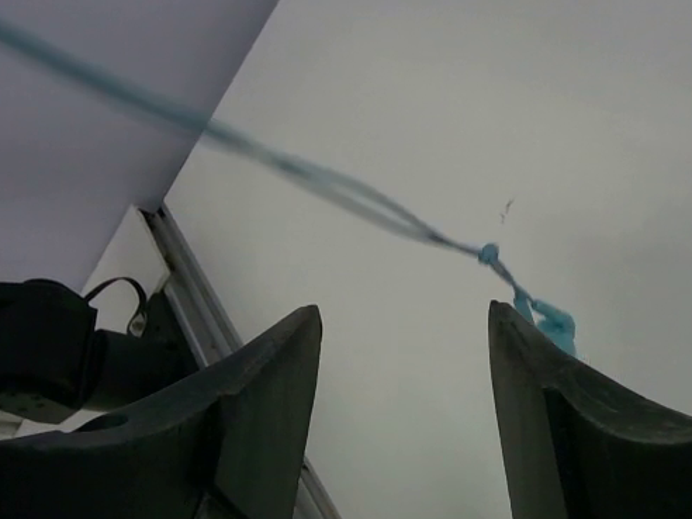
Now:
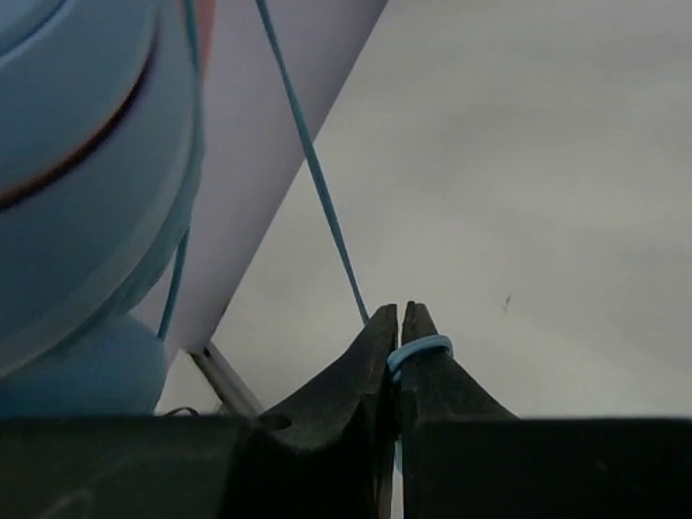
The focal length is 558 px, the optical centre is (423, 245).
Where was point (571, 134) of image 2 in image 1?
out of view
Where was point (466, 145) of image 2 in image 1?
[468, 4]
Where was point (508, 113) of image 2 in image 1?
out of view
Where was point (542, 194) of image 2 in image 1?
[559, 78]
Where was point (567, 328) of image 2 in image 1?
[571, 258]
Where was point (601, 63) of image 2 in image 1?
out of view
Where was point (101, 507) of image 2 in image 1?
on the gripper
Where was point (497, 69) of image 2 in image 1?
out of view
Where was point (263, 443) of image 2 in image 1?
on the gripper
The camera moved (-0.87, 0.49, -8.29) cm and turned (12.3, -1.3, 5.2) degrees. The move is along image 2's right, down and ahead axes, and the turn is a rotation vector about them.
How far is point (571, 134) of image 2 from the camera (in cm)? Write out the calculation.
Same point in image 1: out of view, so can't triangulate
Depth by eye ≈ 40.0 cm
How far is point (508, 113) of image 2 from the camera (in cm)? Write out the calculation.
Same point in image 1: out of view, so can't triangulate
Depth by eye ≈ 46.2 cm
